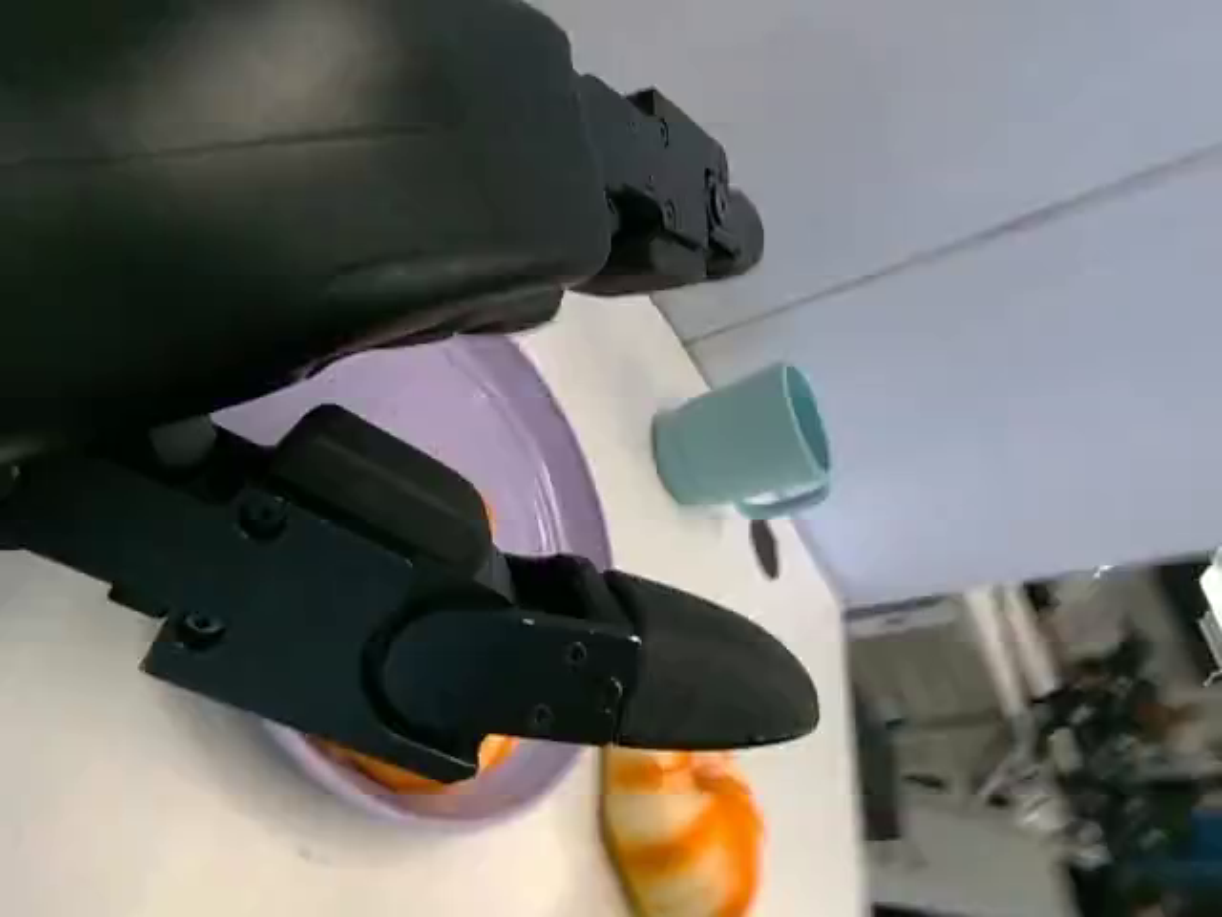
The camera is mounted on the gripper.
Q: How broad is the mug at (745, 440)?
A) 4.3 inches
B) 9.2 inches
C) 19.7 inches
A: A
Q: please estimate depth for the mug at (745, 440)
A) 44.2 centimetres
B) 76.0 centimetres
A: A
